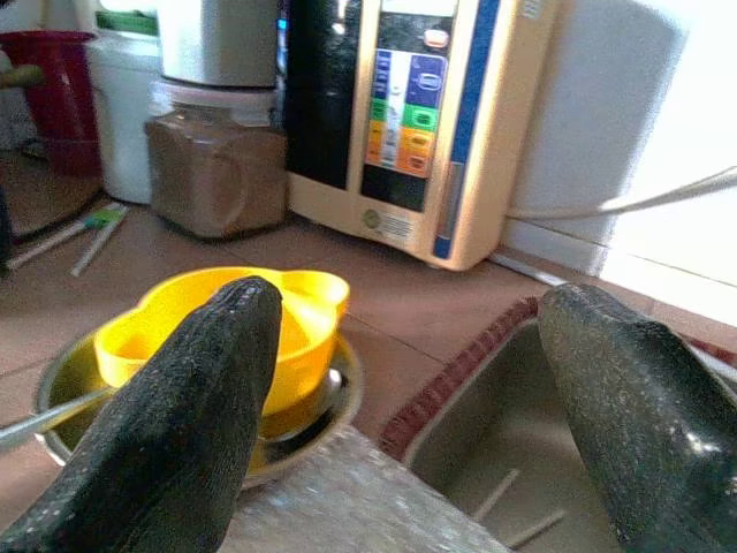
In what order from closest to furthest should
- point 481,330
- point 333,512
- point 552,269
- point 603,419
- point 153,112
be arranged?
point 603,419, point 333,512, point 481,330, point 153,112, point 552,269

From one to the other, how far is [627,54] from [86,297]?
20.48 inches

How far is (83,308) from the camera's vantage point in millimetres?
338

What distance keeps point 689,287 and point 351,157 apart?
0.36 metres

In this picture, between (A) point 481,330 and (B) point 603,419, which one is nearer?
(B) point 603,419

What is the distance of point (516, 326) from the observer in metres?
0.41

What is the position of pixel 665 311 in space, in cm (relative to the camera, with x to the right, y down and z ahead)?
(29.6, 4.3, 45.1)

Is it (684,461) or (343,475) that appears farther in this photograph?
(343,475)

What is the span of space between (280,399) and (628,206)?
407 mm

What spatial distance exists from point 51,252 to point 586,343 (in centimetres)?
45.1

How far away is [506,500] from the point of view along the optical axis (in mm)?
410

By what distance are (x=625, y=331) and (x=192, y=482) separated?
6.9 cm

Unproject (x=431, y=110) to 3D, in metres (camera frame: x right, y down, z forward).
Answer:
(0.055, -0.132, 0.385)

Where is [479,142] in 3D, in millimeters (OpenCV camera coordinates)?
(92, -102, 373)

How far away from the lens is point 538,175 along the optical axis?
0.51m

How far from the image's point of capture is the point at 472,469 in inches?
16.14

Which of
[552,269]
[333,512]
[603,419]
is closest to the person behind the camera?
[603,419]

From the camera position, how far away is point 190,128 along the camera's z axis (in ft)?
1.36

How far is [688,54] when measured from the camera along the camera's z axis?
16.11 inches

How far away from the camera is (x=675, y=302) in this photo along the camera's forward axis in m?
0.46

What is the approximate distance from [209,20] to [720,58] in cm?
44.5

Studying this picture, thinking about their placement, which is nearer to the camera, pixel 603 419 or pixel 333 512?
pixel 603 419

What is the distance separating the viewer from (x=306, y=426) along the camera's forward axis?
0.761 feet
